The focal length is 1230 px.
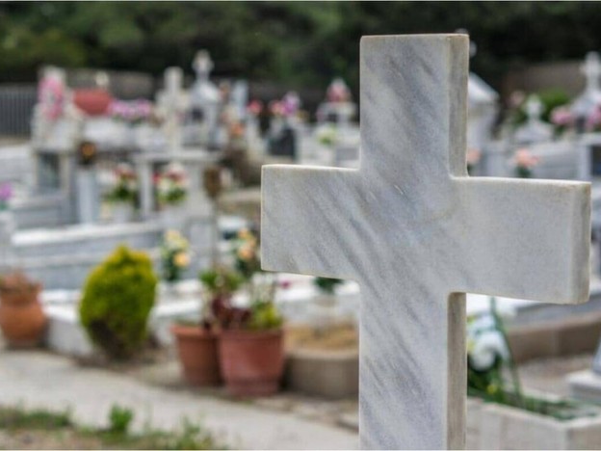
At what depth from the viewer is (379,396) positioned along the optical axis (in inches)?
124

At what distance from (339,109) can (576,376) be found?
70.8ft

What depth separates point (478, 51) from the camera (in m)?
38.6

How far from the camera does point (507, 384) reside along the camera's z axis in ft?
23.0

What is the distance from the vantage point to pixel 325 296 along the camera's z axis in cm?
1049

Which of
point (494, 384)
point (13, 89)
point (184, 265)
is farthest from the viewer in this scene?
point (13, 89)

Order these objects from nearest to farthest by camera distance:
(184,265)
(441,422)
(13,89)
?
(441,422), (184,265), (13,89)

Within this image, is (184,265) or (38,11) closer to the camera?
(184,265)

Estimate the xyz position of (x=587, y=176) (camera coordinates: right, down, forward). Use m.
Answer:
(3.84, -0.65, 16.42)

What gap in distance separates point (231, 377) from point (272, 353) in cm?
35

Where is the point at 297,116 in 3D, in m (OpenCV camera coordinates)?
(-0.08, -2.53, 28.39)

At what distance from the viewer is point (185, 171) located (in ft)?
56.7

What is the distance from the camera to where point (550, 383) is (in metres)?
9.55

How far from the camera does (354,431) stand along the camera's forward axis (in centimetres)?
818

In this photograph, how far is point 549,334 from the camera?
10.5 meters

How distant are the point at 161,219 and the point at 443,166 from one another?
46.2 ft

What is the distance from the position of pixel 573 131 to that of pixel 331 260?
22.5m

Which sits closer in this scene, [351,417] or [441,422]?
[441,422]

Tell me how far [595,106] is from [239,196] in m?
6.56

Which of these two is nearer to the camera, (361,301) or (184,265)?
(361,301)

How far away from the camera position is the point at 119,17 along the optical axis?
4024cm

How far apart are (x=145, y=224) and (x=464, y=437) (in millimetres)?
14211

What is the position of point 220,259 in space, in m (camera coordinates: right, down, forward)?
(-0.92, 0.39, 14.03)
